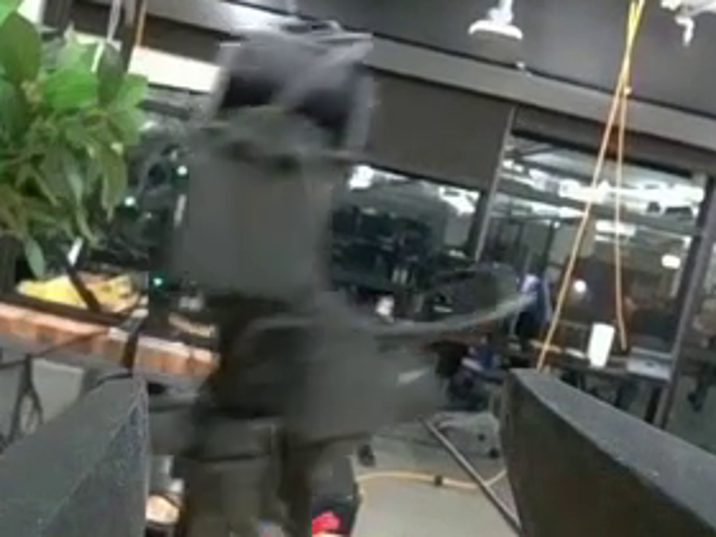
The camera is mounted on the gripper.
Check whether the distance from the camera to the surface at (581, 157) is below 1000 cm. yes
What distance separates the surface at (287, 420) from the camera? 40 cm
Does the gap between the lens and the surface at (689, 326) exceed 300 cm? yes
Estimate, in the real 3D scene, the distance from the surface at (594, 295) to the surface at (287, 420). 469 cm
